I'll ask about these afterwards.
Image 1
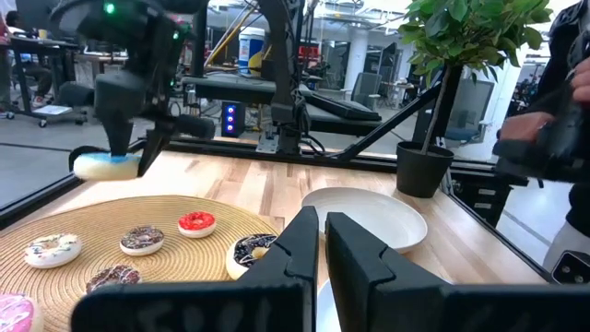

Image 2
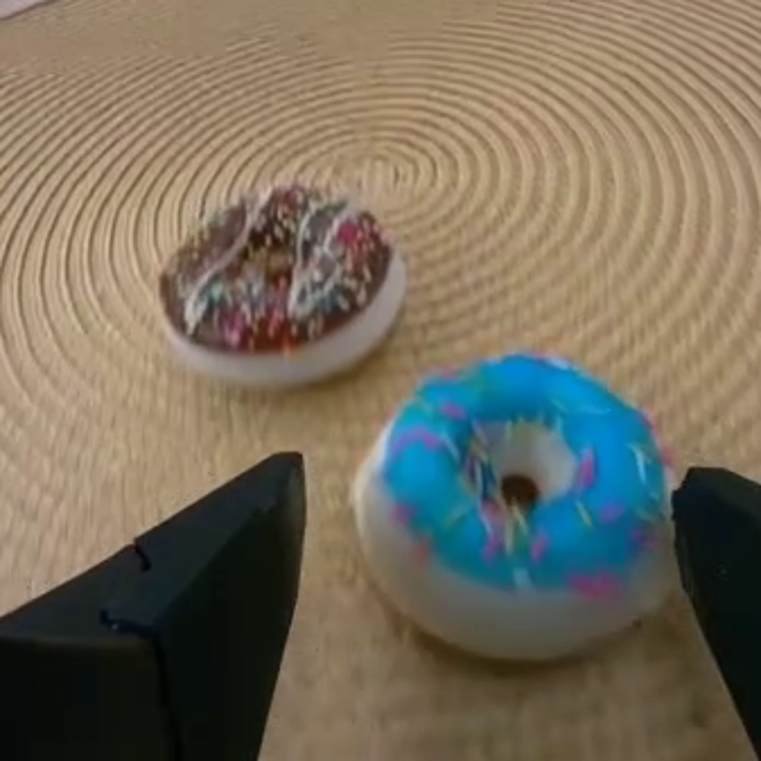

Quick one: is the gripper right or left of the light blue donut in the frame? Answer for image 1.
Right

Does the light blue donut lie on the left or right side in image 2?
Right

